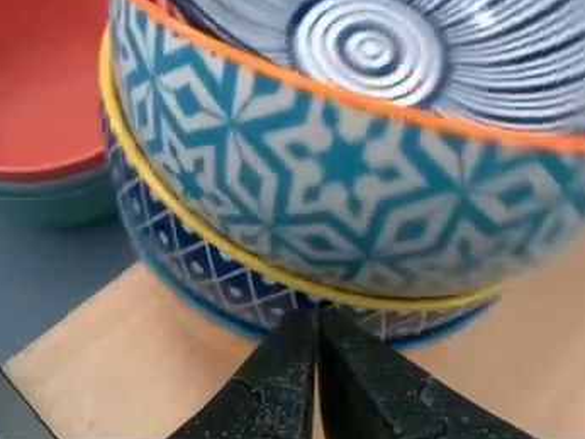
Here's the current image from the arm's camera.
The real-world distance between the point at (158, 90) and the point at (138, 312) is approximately 11.5cm.
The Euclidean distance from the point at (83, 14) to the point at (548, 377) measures 34.4cm.
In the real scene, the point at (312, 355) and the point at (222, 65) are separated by 4.9cm, point to point.
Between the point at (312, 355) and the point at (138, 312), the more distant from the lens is the point at (138, 312).
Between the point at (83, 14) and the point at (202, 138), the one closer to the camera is the point at (202, 138).
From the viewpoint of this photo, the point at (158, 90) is 10.2cm away.
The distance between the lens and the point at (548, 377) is 19.9cm.
